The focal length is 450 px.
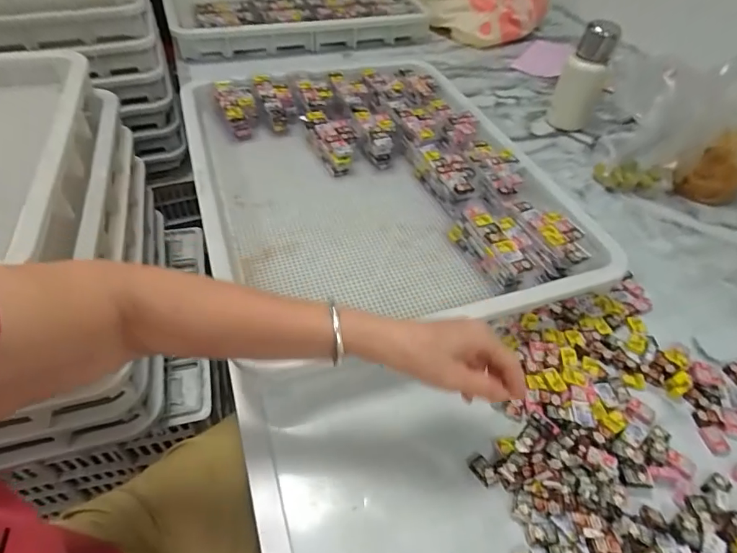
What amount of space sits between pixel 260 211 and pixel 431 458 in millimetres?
397

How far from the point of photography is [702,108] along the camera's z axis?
698mm

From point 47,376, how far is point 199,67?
3.007 ft

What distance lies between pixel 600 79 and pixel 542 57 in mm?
273

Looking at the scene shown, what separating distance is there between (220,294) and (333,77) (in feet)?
1.997

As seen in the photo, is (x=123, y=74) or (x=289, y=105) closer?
(x=289, y=105)

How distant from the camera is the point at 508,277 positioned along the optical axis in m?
0.536

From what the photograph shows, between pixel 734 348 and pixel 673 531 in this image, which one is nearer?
pixel 673 531

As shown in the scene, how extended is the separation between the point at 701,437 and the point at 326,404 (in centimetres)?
39.1

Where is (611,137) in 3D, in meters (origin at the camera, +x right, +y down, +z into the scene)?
(0.401, -0.230, 0.752)

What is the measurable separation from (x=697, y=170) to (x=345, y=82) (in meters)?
0.602

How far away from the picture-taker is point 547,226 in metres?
0.581

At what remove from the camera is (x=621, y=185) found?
74.8cm

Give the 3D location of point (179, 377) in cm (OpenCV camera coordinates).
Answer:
(-31.0, 16.5, 72.6)

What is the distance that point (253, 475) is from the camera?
0.418 meters

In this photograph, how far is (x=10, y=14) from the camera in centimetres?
74.6

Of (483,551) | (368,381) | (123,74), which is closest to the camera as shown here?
(483,551)

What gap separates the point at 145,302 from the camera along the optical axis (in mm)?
314

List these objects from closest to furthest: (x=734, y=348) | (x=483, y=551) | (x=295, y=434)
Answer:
(x=483, y=551)
(x=295, y=434)
(x=734, y=348)

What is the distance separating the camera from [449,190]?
2.086 ft

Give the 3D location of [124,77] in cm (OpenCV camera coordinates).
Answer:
(-48.0, -39.1, 87.0)

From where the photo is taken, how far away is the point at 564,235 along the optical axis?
0.574 metres

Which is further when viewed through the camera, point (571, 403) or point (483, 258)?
point (483, 258)
